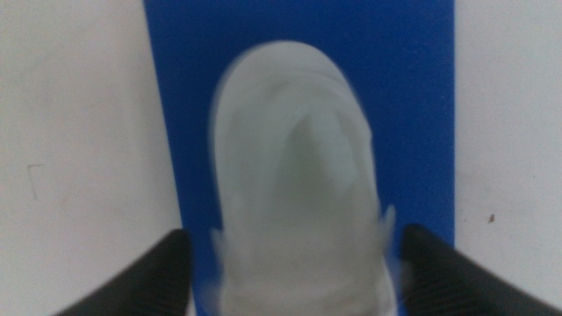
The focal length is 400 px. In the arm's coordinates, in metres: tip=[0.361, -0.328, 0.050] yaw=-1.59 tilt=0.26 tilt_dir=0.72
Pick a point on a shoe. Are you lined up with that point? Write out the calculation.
Shoe: at (299, 167)
Going straight down, the gripper lands at: (306, 228)
Gap right in the image: about -0.001 m
Gap up in the image: about 0.022 m
Image right, in the arm's axes = (cos(yaw), sin(yaw)) = (cos(-1.59), sin(-1.59)) = (-0.019, -1.000)
Image up, in the arm's axes = (-sin(yaw), cos(yaw)) = (1.000, -0.019)
Move = gap right * image right + gap up * image up = -0.001 * (-0.019, -1.000) + 0.022 * (1.000, -0.019) = (0.022, 0.001) m
Target = tip + move = (0.361, -0.328) + (0.022, 0.001) = (0.383, -0.327) m
Distance to move = sqrt(0.022^2 + 0.001^2) = 0.022 m
Lined up (within 0.02 m)? 0.022 >= 0.02, so no
